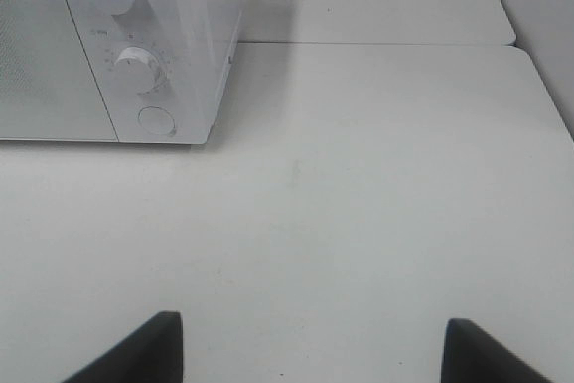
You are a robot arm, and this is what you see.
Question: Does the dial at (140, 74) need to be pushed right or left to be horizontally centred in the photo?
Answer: right

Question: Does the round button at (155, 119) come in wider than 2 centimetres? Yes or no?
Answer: yes

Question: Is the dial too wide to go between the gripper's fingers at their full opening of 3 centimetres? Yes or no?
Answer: yes

